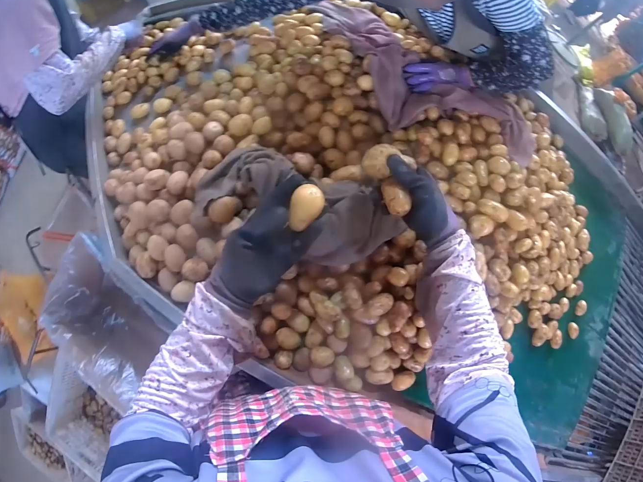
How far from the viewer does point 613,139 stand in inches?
55.47

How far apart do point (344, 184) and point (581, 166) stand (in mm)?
783

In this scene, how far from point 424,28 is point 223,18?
0.47 m

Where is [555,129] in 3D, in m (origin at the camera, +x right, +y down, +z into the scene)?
(0.694, -0.348, 0.662)

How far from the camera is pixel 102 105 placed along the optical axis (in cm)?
61.1

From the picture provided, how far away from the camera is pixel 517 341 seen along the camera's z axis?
59.1 centimetres

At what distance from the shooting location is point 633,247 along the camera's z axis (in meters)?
0.64

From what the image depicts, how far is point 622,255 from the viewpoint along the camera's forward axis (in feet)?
2.07

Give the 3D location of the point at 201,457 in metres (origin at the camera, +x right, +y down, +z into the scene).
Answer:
(-0.113, 0.189, 0.201)

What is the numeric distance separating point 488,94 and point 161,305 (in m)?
0.81

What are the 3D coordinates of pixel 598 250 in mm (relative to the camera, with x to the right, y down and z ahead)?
(857, 26, 645)

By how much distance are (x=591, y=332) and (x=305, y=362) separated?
0.81 meters

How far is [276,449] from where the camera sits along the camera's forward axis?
0.23m

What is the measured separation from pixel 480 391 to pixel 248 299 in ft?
0.94

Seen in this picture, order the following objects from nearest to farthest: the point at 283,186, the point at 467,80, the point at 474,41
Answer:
the point at 283,186, the point at 474,41, the point at 467,80

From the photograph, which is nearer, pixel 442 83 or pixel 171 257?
pixel 171 257

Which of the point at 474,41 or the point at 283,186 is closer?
the point at 283,186

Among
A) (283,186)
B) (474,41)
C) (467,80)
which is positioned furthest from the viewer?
(467,80)

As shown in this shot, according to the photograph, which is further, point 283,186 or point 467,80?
point 467,80

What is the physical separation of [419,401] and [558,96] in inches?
102.47

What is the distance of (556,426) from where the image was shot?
0.52 m

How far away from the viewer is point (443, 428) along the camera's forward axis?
0.26 m

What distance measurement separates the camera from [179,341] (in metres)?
0.30
